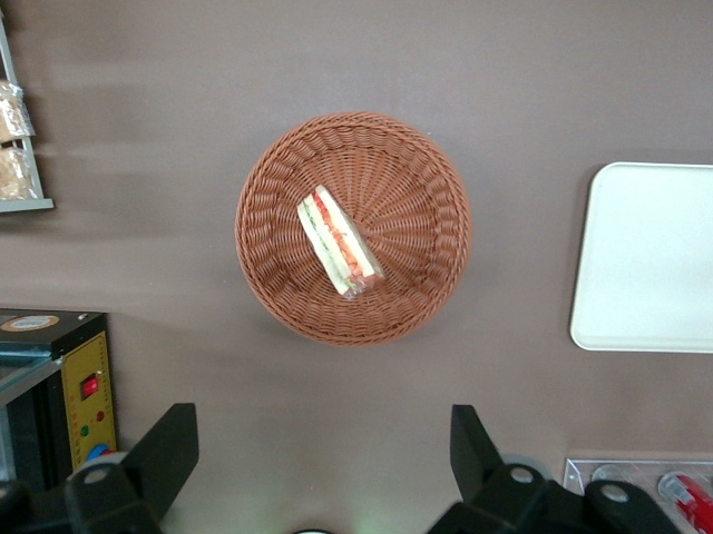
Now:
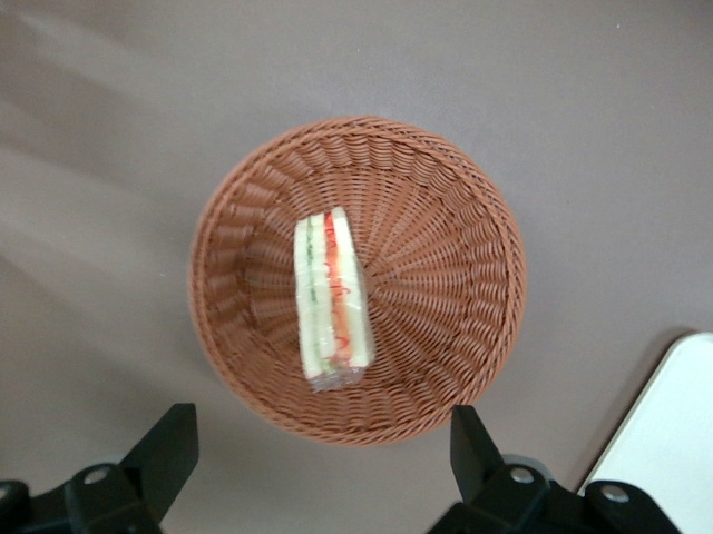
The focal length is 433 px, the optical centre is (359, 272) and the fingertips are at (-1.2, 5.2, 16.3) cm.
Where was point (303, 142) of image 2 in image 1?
[278, 153]
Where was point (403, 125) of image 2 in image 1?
[337, 113]
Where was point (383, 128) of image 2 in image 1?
[324, 122]
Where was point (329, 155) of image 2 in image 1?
[298, 154]
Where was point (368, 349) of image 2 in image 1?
[372, 264]
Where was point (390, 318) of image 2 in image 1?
[385, 245]
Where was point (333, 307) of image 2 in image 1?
[340, 247]
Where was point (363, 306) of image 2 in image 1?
[360, 240]
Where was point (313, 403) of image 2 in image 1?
[360, 322]
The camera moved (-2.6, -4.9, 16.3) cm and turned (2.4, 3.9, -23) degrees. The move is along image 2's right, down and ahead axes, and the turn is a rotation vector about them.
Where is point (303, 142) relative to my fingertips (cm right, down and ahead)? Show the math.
Match in image 1: (278, 153)
Lens distortion: small
With the camera's turn undone = (278, 153) rotated by (-2.4, -3.9, 23) degrees = (299, 143)
Parallax in x = 299 - 303 = -4 px, too small to triangulate
Depth by eye ≈ 35.8 cm
Right of the camera = (x - centre x) × depth / focal length = (303 - 359) × 35.8 / 433 = -4.6 cm
Down from the camera = (y - centre y) × depth / focal length = (142 - 272) × 35.8 / 433 = -10.7 cm
From the fingertips = (right, down, depth) - fingertips = (-4.6, -10.7, 35.8) - (-1.2, 5.2, 16.3) = (-3.4, -15.9, 19.5) cm
If I closed now, would that point be between the fingertips? no
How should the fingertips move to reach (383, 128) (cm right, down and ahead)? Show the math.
Match in image 1: (324, 122)
Lens distortion: small
With the camera's turn undone = (324, 122) rotated by (-2.4, -3.9, 23) degrees = (353, 134)
Parallax in x = 353 - 383 = -30 px
Pixels from centre = 353 - 359 = -6 px
Depth = (focal length × move right - pixels from centre × move ahead) / parallax = (433 × (-2.6) - (-6) × 16.3) / (-30) = (-1125.8 - (-97.8)) / (-30) = -1028 / (-30) = 34.3 cm
Right of the camera = (x - centre x) × depth / focal length = (383 - 359) × 34.3 / 433 = 1.9 cm
Down from the camera = (y - centre y) × depth / focal length = (128 - 272) × 34.3 / 433 = -11.4 cm
From the fingertips = (right, down, depth) - fingertips = (1.9, -11.4, 34.3) - (-1.2, 5.2, 16.3) = (3.1, -16.6, 18.0) cm
If I closed now, would that point be between the fingertips? no
